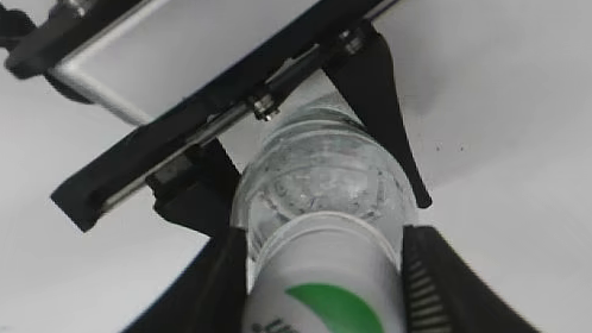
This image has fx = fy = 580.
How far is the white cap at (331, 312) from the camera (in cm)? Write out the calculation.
Physical span ~ 2.8 cm
Edge pixels: (245, 312), (403, 312)
Span in pixels = 403 - 245 = 158 px
Distance = focal length * physical span / span in pixels = 580 * 2.8 / 158 = 10.3 cm
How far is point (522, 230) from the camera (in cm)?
29.0
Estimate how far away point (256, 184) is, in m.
0.171
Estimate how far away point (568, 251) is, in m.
0.291
